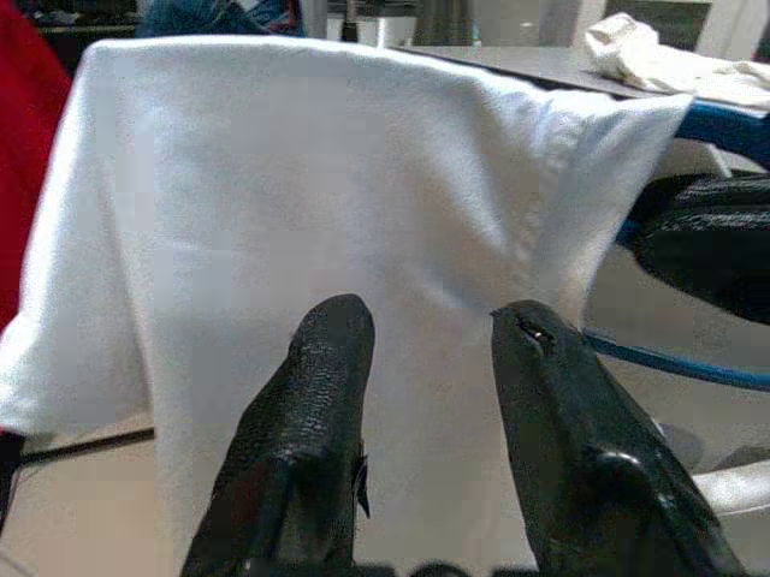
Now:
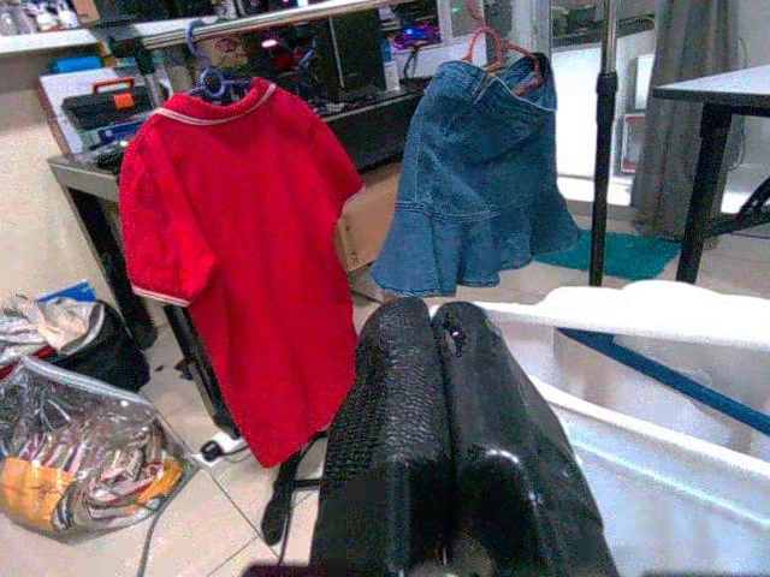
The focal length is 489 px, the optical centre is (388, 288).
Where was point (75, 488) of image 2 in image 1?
out of view
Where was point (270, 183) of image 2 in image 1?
out of view
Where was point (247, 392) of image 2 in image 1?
out of view
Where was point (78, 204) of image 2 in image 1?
out of view
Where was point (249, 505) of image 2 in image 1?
out of view
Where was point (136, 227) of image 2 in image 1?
out of view
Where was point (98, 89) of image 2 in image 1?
out of view
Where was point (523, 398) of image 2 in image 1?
on the gripper
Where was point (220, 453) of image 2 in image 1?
out of view
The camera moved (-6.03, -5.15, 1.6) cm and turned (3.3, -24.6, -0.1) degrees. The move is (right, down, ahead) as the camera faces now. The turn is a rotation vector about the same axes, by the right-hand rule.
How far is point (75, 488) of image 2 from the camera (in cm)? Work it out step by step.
Same point in image 1: out of view, so can't triangulate
Depth by eye ≈ 94.8 cm
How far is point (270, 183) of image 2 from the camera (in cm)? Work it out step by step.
Same point in image 1: out of view, so can't triangulate
Depth by eye ≈ 80.7 cm
